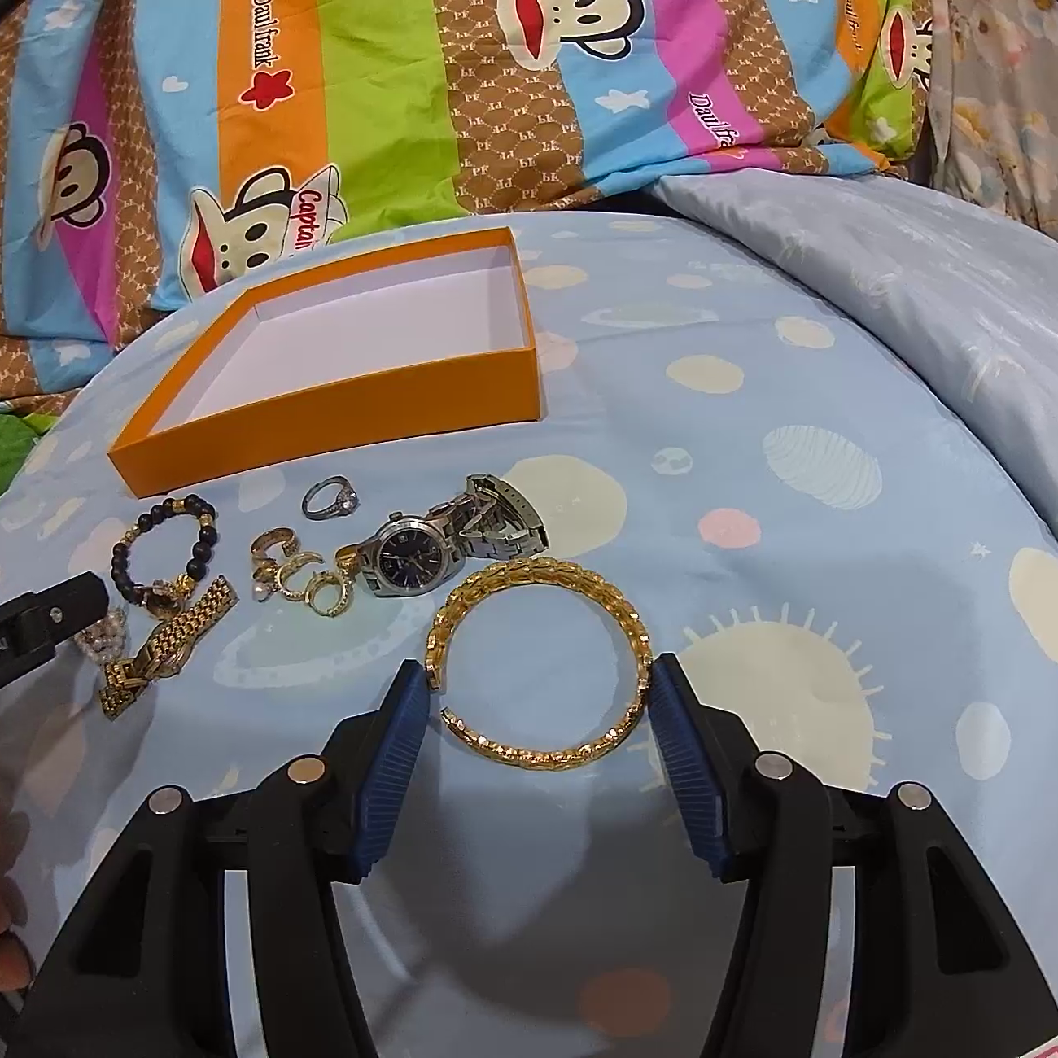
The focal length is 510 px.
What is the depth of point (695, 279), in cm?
28.7
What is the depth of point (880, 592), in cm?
12.9
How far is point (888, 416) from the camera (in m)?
0.182
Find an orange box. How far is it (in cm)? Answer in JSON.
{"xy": [412, 339], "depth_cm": 25.4}
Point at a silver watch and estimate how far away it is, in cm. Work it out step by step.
Position in the image: (416, 553)
Edges: (359, 566), (530, 505)
Size in the image = √((530 - 359)² + (566 - 505)²) = 182 px
Physical size ≈ 5.4 cm
Distance = focal length · physical size / size in the image = 510 · 5.4 / 182 = 15.1 cm
